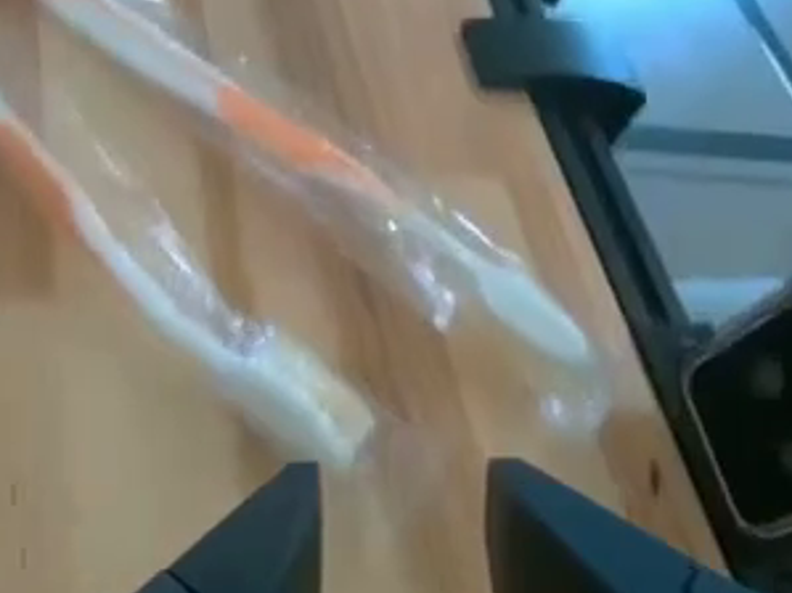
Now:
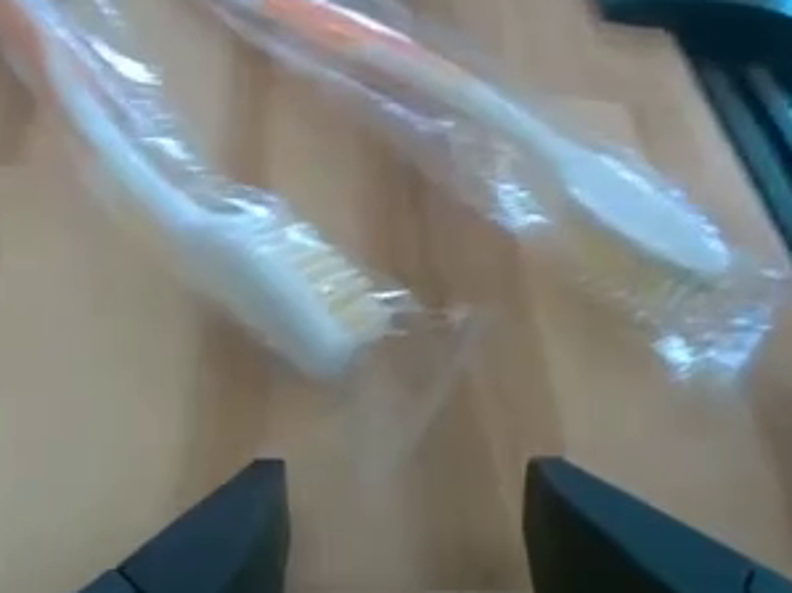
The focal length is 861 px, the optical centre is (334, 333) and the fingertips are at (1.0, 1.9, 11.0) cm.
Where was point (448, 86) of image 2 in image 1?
[390, 206]
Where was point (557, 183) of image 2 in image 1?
[475, 293]
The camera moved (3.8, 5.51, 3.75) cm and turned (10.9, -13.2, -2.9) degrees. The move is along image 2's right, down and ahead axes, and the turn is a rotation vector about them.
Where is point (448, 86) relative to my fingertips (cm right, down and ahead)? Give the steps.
Match in image 1: (390, 206)
Lens distortion: small
With the camera's turn undone = (390, 206) rotated by (-10.9, 13.2, 2.9) degrees = (597, 378)
Disparity in y = 378 - 86 = 292 px
Pixels from centre = 378 - 333 = 45 px
Depth = (focal length * move down - pixels from centre * move ahead) / disparity = (861 * 5.51 - 45 * 3.75) / 292 = (4744.11 - 168.75) / 292 = 4575.36 / 292 = 15.7 cm
Right of the camera = (x - centre x) * depth / focal length = (448 - 334) * 15.7 / 861 = 2.1 cm
Down from the camera = (y - centre y) * depth / focal length = (86 - 333) * 15.7 / 861 = -4.5 cm
From the fingertips = (right, down, depth) - fingertips = (2.1, -4.5, 15.7) - (1.0, 1.9, 11.0) = (1.1, -6.4, 4.7) cm
Between the fingers? no
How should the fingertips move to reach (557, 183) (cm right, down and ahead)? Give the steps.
Match in image 1: (475, 293)
Lens distortion: small
With the camera's turn undone = (475, 293) rotated by (-10.9, 13.2, 2.9) degrees = (692, 474)
Disparity in y = 474 - 183 = 291 px
Pixels from centre = 474 - 333 = 141 px
Depth = (focal length * move down - pixels from centre * move ahead) / disparity = (861 * 5.51 - 141 * 3.75) / 291 = (4744.11 - 528.75) / 291 = 4215.36 / 291 = 14.5 cm
Right of the camera = (x - centre x) * depth / focal length = (557 - 334) * 14.5 / 861 = 3.8 cm
Down from the camera = (y - centre y) * depth / focal length = (183 - 333) * 14.5 / 861 = -2.5 cm
From the fingertips = (right, down, depth) - fingertips = (3.8, -2.5, 14.5) - (1.0, 1.9, 11.0) = (2.8, -4.4, 3.5) cm
Between the fingers? no
